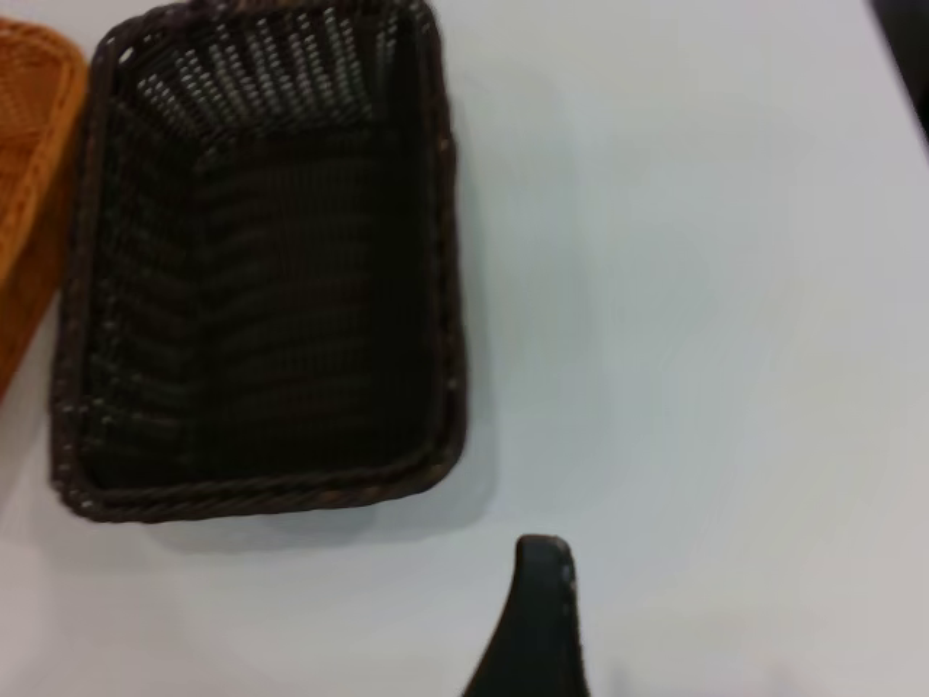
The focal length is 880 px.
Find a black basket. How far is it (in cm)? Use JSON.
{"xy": [262, 262], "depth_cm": 54.1}
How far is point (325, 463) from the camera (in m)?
0.485
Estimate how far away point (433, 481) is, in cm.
38.7
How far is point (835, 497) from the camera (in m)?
0.448
